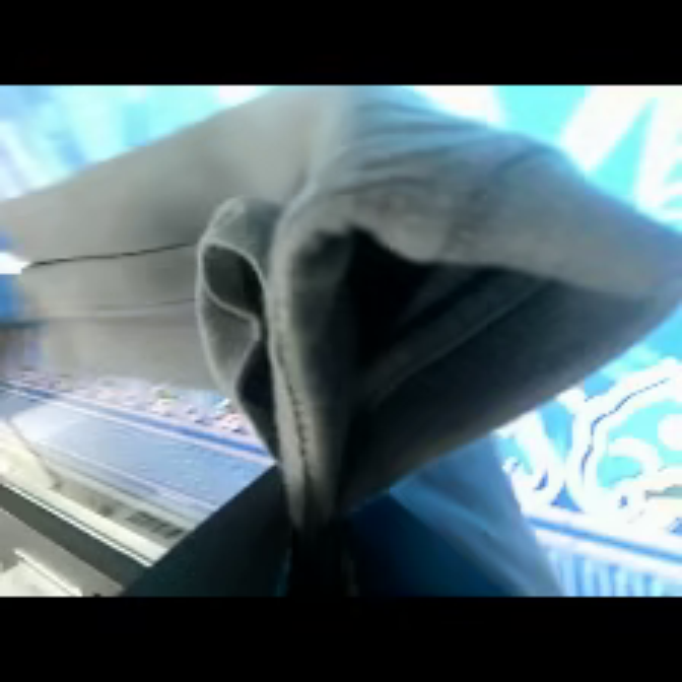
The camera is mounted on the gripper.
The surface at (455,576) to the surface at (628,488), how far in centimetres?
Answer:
24.1 cm
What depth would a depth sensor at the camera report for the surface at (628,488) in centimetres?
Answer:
31.0 cm
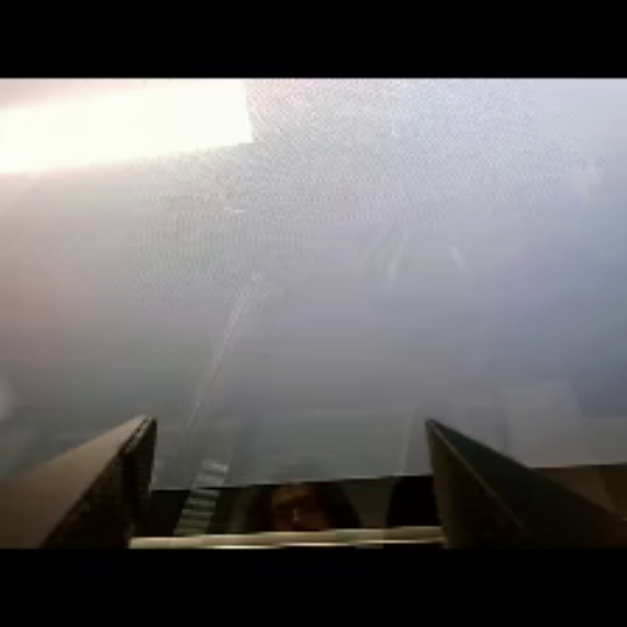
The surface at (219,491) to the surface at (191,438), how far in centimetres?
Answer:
4.5 cm
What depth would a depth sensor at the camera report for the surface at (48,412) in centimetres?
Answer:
37.9 cm
